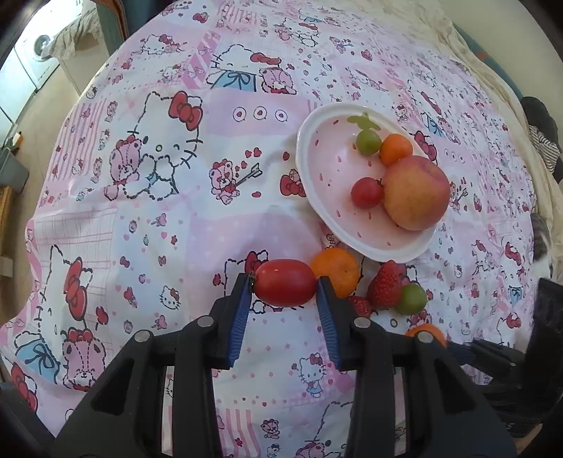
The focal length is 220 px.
Estimate the camera-relative 3D coordinates of the red apple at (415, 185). Units: centimeters. Axes: x right, y down, z forward.
(12.4, -3.8, 17.3)
Give the green grape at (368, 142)'s coordinates in the camera frame, in centimeters, with axes x right, y down, z forward.
(10.1, -9.8, 22.8)
